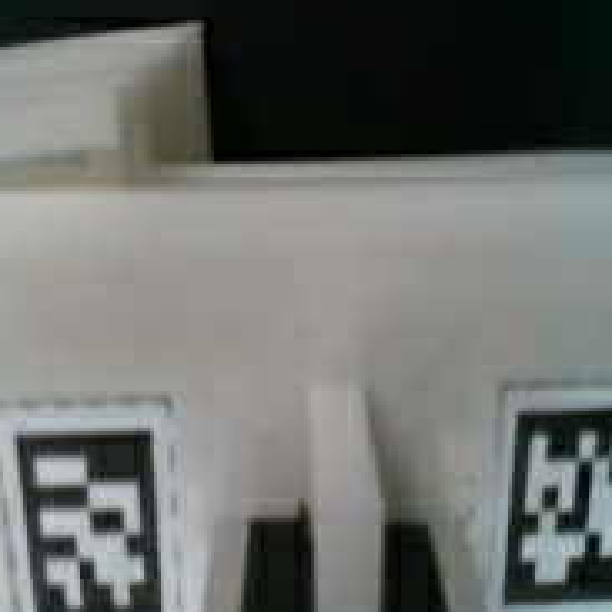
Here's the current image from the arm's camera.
Operator: How far off is the surface at column 252, row 38 from whoever took this picture? Round it. Don't use digits.
Robot: Five inches.
Operator: Is the surface at column 128, row 299 in excess of 6 inches from the lens?
Robot: No.
Operator: Distance from the surface at column 182, row 352 to the surface at column 413, row 48? Round it. Don't use digits.
Robot: Three inches.
Operator: What distance separates the surface at column 349, row 5 from the surface at column 128, row 299? Round it. Don't use digits.
Robot: Three inches.
Operator: Measure how far the surface at column 476, row 352 and the surface at column 252, row 38 are from each other. Round it. Don't use digits.
Robot: Three inches.
Operator: Estimate the distance between the camera and the surface at column 476, row 352. Round it. Don't use digits.
Robot: Three inches.
